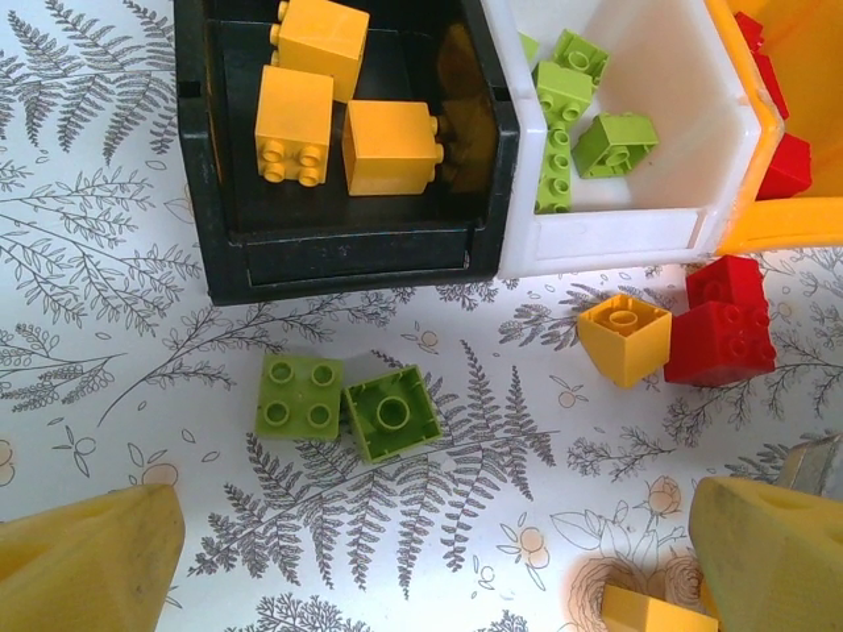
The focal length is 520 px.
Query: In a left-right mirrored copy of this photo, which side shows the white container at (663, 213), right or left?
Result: Left.
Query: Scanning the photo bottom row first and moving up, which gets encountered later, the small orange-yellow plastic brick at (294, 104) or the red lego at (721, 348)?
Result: The small orange-yellow plastic brick.
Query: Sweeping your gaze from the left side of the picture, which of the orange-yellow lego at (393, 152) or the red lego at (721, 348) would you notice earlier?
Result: The orange-yellow lego.
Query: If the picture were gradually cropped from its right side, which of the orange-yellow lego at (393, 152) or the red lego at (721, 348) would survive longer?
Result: The orange-yellow lego.
